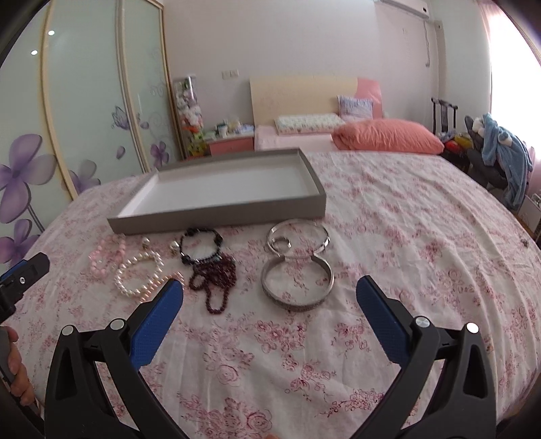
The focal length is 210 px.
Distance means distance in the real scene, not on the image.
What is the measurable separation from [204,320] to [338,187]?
278 mm

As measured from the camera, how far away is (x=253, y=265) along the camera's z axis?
21.1 cm

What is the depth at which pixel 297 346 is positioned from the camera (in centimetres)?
13.7

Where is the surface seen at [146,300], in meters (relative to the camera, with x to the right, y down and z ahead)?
(-0.127, 0.083, 0.177)

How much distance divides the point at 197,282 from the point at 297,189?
8.22 inches

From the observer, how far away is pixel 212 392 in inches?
4.22

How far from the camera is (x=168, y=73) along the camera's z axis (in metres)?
1.669

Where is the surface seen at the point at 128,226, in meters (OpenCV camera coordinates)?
(-0.208, 0.011, 0.258)

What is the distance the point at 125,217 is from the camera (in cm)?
24.8

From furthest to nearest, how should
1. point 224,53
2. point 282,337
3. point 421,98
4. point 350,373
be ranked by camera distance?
point 421,98 → point 224,53 → point 282,337 → point 350,373

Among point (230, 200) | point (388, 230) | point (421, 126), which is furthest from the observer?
point (421, 126)

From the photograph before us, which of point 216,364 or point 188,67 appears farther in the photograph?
point 188,67

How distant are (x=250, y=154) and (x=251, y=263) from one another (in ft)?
0.893

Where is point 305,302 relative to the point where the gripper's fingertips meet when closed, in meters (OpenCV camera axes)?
(0.030, 0.035, 0.040)

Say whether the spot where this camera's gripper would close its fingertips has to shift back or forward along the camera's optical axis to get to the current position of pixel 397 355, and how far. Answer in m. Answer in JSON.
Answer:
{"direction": "back", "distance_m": 0.074}

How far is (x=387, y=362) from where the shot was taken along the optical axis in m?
0.110

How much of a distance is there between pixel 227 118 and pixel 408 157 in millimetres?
2058

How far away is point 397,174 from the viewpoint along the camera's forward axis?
361mm

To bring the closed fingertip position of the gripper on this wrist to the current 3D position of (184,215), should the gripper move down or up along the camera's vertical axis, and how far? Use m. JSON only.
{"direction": "up", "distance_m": 0.041}

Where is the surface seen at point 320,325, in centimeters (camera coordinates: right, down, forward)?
(4.1, 8.5, 14.9)

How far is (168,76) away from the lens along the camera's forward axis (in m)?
1.680

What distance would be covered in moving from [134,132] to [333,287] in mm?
1720

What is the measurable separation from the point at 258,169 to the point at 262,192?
0.096 metres

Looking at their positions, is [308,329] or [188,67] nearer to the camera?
[308,329]

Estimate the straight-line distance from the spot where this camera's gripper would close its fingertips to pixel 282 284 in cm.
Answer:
6.4

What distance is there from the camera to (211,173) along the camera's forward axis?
0.412m

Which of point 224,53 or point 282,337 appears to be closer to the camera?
point 282,337
